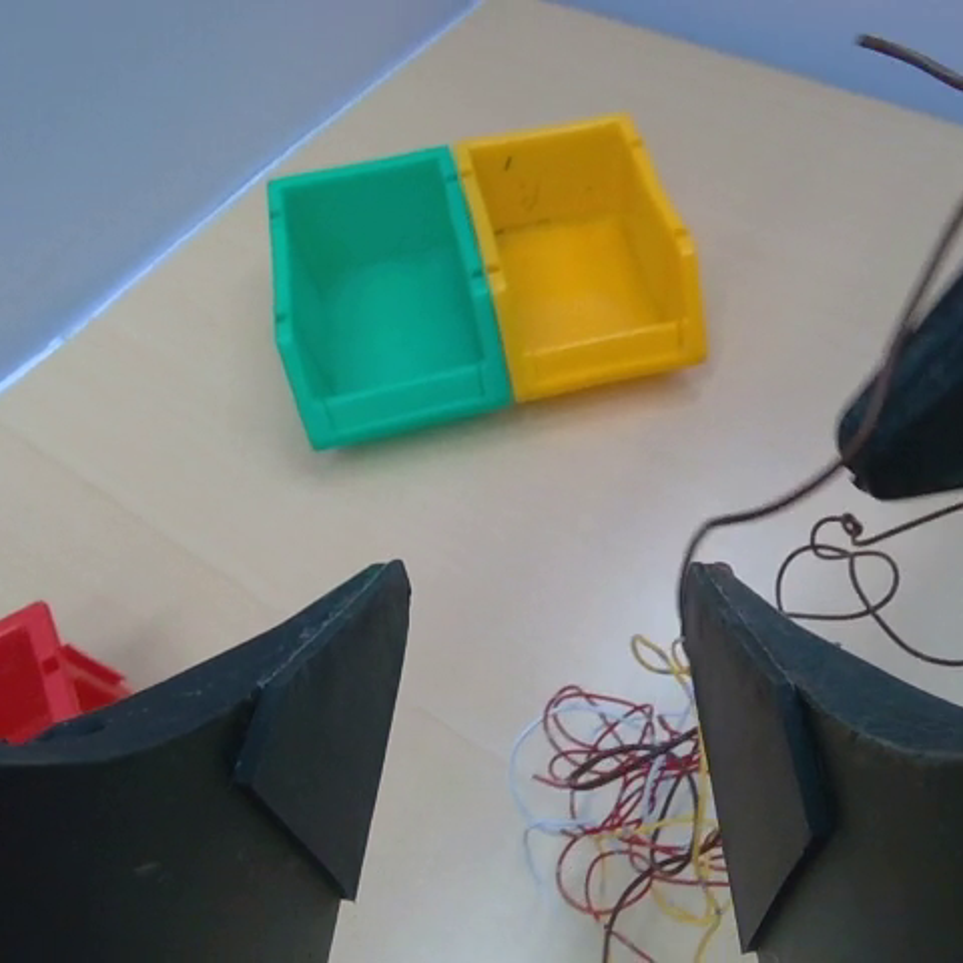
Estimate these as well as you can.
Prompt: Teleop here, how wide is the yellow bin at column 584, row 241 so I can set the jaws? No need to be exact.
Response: 12 centimeters.

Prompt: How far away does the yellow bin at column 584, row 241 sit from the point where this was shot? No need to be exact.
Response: 56 centimeters.

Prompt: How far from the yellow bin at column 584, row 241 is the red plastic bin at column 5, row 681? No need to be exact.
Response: 43 centimeters.

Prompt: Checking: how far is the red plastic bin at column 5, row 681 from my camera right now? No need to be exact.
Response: 36 centimeters.

